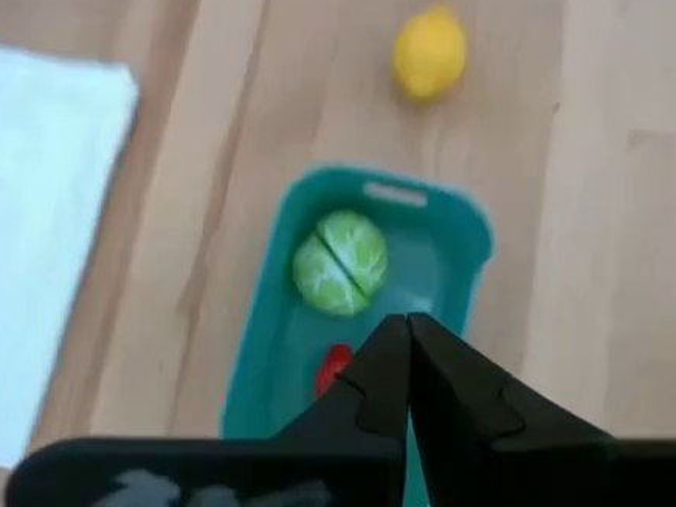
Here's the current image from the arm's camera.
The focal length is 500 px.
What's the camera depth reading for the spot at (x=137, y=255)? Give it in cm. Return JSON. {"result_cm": 30.2}
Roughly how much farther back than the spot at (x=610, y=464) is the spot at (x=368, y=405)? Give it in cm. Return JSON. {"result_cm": 3.1}
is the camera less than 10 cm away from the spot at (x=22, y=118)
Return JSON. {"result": false}
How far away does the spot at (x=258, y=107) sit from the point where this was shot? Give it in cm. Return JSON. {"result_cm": 31.3}
